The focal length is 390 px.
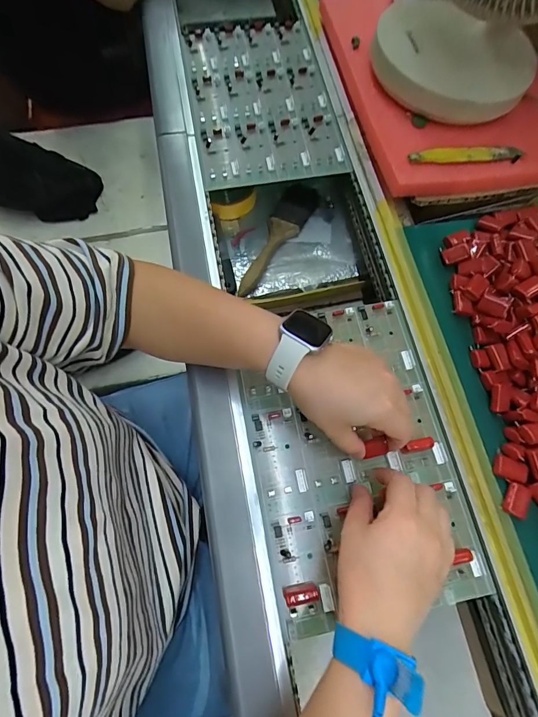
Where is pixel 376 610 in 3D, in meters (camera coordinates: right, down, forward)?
(0.073, 0.171, 0.268)

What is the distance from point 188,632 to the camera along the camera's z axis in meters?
0.445

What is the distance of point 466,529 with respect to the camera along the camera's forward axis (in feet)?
1.158

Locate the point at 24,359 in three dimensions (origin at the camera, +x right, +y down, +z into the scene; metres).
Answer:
(-0.172, 0.001, 0.278)

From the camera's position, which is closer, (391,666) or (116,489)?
(391,666)

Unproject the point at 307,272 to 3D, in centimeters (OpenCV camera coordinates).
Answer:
(5.2, -11.7, 53.5)

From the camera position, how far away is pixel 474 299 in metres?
0.412

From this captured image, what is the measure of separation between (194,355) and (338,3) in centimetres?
54.9

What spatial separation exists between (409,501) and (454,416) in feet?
0.421

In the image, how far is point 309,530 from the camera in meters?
0.351

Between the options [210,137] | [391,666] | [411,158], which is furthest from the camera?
[210,137]

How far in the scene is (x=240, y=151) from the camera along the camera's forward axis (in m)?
0.497

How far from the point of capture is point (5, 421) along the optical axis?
236mm

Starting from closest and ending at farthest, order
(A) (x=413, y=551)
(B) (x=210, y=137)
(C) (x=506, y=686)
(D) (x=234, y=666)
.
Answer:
(A) (x=413, y=551) < (D) (x=234, y=666) < (C) (x=506, y=686) < (B) (x=210, y=137)

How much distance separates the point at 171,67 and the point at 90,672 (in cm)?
58.3

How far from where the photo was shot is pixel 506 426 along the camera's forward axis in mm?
376

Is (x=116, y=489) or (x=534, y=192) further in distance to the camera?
(x=534, y=192)

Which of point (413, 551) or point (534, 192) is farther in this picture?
point (534, 192)

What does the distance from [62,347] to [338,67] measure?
1.736ft

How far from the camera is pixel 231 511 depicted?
13.92 inches

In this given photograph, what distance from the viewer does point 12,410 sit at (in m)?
0.245

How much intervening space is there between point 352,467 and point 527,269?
0.273 meters

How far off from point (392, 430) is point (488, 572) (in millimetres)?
159
